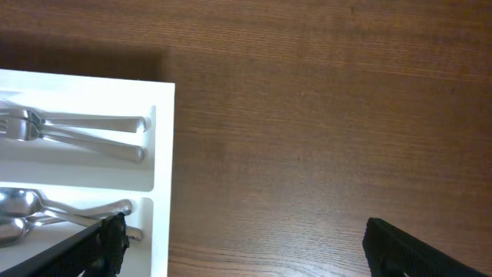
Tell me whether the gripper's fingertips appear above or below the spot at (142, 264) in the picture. above
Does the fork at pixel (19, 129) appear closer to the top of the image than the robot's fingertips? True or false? true
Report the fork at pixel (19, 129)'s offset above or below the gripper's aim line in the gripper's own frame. down 1.8 in
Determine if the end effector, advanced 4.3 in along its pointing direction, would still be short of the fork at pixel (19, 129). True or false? true
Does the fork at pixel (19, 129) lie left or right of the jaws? left
